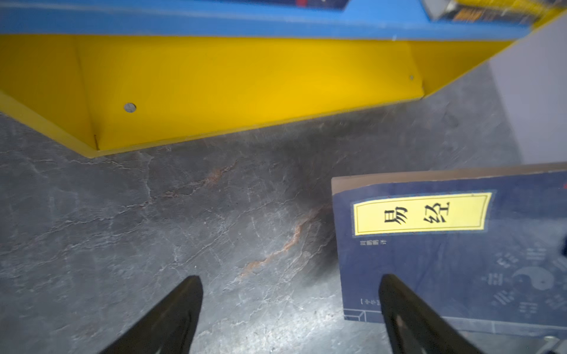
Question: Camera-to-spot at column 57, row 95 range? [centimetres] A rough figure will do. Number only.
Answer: 14

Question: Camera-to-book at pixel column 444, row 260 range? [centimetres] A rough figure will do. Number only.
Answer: 15

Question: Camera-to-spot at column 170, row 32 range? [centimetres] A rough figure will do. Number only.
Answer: 10

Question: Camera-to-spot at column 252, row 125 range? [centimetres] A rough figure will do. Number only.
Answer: 24

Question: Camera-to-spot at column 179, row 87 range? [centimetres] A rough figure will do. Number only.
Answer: 21

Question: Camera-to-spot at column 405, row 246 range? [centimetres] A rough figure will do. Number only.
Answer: 16

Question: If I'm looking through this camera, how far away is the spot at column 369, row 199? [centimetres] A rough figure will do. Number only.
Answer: 15

